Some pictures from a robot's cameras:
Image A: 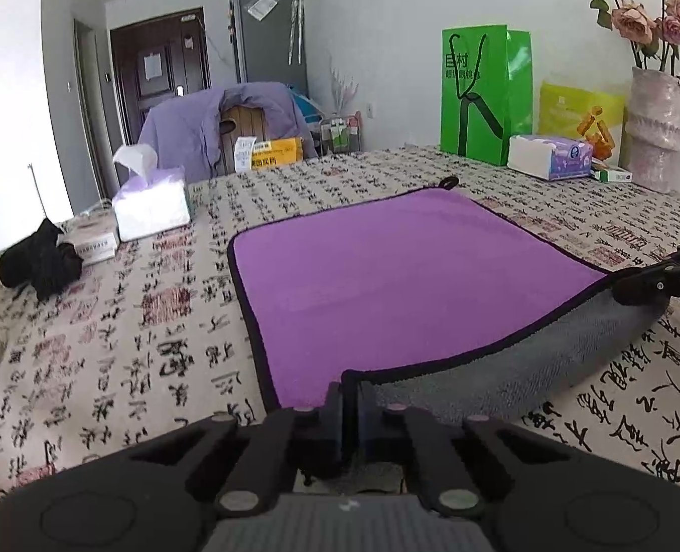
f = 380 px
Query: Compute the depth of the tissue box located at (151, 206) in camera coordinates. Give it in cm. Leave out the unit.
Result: 43.3
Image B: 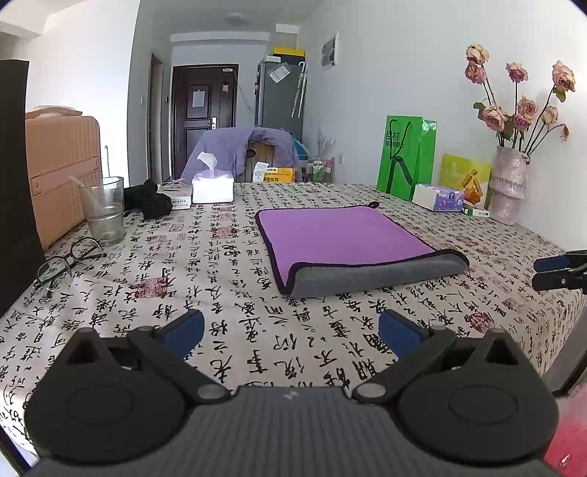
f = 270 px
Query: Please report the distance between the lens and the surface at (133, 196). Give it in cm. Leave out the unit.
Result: 54.5
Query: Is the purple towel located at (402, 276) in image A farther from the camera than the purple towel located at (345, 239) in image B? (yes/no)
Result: no
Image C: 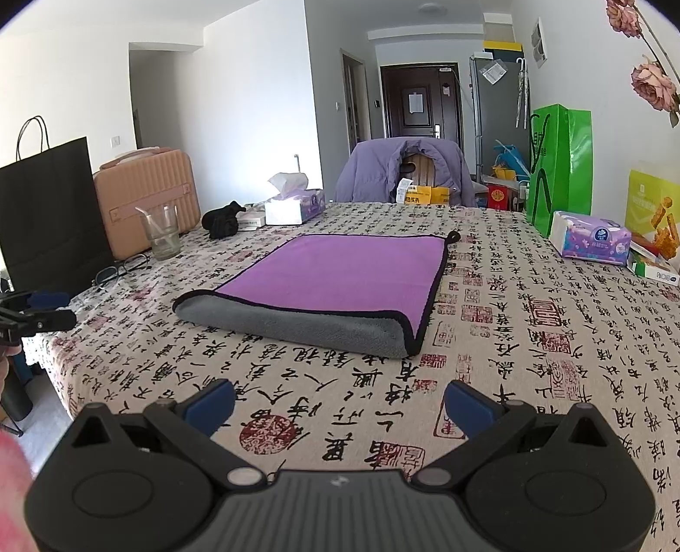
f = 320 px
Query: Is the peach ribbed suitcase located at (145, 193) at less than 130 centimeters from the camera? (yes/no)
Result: yes
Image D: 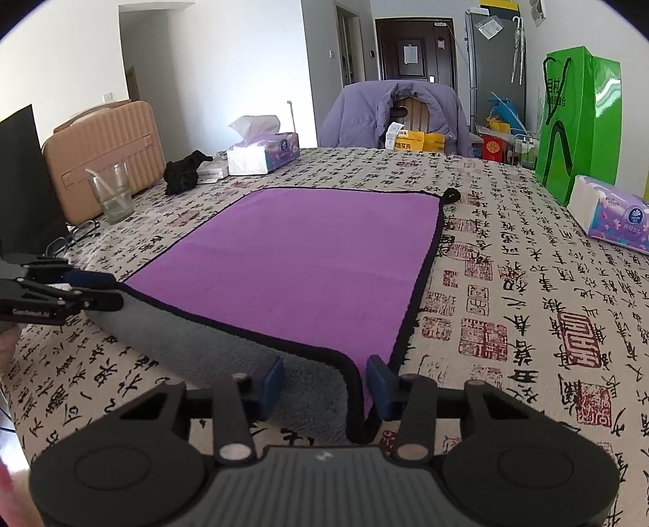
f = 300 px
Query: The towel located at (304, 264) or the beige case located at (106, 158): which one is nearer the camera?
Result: towel
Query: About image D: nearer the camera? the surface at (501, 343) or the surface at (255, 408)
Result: surface at (255, 408)
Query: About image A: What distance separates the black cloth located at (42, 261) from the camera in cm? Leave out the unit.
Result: 32.3
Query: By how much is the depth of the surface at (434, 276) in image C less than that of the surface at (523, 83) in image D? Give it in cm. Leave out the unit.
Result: 142.9
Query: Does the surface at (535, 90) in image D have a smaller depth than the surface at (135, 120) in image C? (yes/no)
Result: yes
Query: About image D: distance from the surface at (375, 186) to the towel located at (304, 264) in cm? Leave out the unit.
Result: 23.1
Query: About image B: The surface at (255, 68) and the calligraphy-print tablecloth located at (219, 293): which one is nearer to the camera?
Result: calligraphy-print tablecloth located at (219, 293)
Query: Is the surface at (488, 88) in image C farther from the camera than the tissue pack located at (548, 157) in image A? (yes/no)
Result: yes
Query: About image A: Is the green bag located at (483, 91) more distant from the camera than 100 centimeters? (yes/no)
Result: no
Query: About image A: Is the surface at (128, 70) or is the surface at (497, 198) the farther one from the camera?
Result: surface at (128, 70)
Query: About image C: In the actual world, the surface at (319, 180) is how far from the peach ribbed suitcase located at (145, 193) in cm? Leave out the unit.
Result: 255.7
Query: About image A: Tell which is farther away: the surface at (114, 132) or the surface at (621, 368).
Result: surface at (114, 132)
